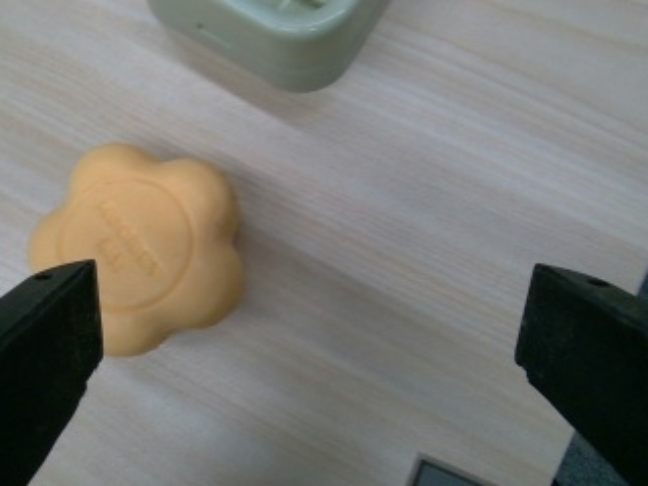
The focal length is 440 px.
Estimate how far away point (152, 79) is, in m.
0.163
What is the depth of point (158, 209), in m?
0.123
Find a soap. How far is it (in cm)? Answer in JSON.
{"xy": [140, 262], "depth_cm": 12.1}
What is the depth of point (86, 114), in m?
0.164
